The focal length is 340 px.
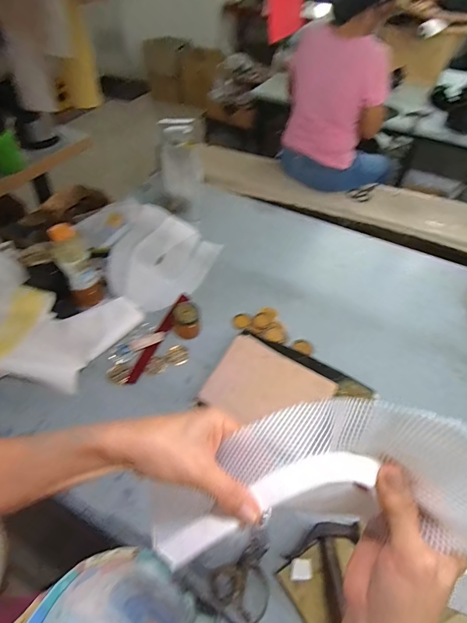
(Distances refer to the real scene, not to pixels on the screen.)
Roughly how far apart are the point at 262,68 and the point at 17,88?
180.0cm

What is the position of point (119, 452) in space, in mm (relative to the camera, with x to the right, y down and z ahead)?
(-95, 118, 284)

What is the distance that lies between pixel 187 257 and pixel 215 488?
2.231 ft

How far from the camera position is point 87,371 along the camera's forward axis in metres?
0.698

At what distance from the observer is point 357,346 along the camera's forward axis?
0.770 meters

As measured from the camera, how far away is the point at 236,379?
2.196 feet

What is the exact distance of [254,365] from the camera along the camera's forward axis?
68.3 cm

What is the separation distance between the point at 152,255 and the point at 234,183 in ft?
3.179

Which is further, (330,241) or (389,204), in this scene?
(389,204)

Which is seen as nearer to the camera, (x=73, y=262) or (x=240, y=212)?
(x=73, y=262)

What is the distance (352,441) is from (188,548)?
169 millimetres

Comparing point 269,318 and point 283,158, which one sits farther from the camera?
point 283,158

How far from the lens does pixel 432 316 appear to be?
0.846m

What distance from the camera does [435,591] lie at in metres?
0.230

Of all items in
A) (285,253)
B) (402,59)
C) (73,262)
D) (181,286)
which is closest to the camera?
(73,262)

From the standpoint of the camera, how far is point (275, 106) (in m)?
1.823

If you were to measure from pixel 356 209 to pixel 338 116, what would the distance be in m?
0.376

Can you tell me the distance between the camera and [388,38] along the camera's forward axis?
1668mm

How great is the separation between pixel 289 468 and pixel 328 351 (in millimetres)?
512

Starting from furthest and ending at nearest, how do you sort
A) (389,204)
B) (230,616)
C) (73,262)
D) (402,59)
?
(402,59), (389,204), (73,262), (230,616)

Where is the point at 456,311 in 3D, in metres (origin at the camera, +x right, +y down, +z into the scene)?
(0.558, -0.001, 0.852)

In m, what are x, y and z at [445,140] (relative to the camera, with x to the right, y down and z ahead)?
(0.887, -0.714, 1.424)

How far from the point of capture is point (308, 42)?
1291mm
